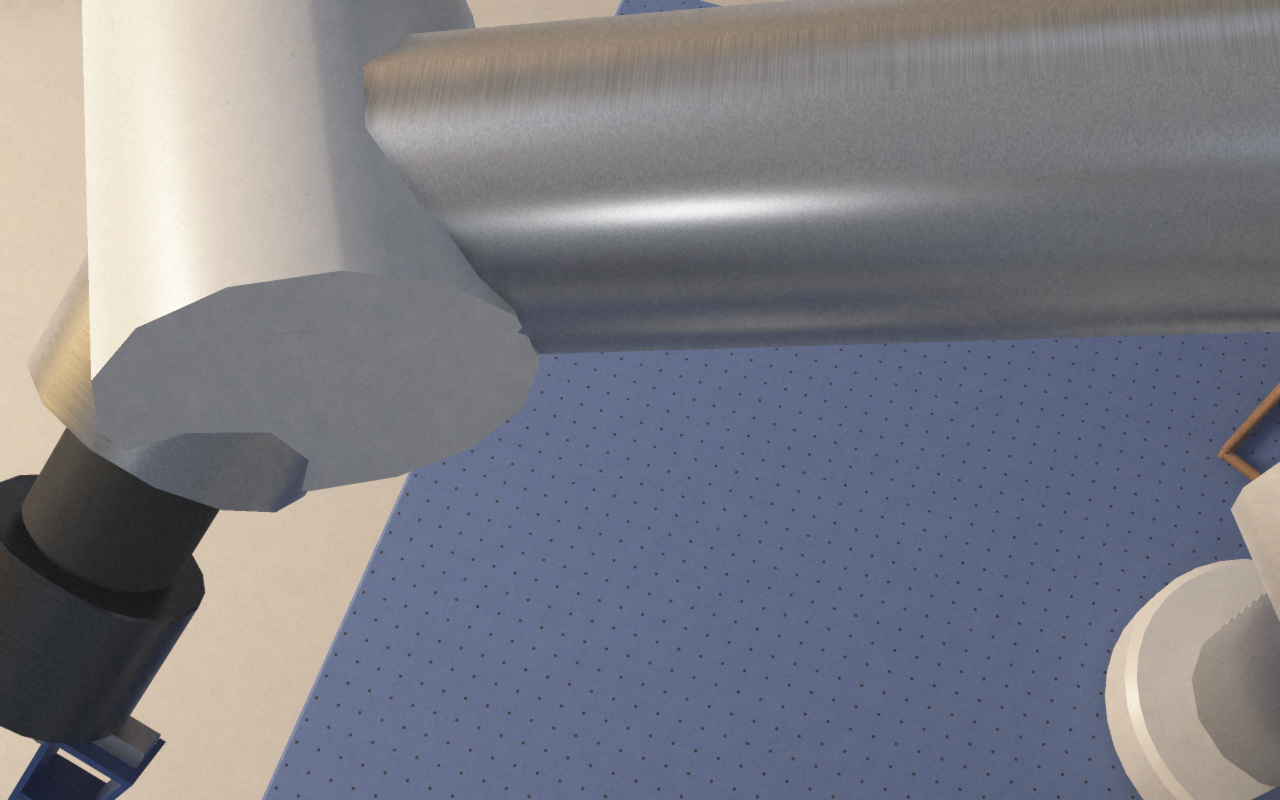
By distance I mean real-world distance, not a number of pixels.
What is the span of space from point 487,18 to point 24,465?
2.656 feet

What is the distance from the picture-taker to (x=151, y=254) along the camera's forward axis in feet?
0.979

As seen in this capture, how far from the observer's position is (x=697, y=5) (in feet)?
2.772

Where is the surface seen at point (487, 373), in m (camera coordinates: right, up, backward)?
(-0.037, 0.007, -0.340)

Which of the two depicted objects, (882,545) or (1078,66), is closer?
(1078,66)

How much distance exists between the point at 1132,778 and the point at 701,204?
0.446 meters

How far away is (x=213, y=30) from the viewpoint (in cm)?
31.8

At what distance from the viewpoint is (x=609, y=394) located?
0.718 metres

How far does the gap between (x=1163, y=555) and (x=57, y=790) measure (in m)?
0.514

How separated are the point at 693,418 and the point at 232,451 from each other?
0.392 meters

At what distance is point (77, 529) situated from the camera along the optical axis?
0.362 meters

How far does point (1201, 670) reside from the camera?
611 mm

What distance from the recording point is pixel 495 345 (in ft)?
1.078

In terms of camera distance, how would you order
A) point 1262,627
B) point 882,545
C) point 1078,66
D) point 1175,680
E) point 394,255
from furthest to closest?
point 882,545, point 1175,680, point 1262,627, point 394,255, point 1078,66

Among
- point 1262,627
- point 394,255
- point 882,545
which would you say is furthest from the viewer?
point 882,545

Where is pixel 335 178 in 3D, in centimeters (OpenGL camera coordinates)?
(-6.6, 4.8, -30.1)

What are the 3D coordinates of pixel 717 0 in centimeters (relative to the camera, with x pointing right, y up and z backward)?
(10.4, 53.6, -185.9)

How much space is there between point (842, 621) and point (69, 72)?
147.4 cm

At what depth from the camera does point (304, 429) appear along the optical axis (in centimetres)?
34.6

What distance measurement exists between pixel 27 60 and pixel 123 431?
5.415 feet

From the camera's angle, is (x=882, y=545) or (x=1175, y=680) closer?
(x=1175, y=680)

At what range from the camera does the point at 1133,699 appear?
2.023 feet

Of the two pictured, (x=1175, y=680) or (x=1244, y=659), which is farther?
(x=1175, y=680)
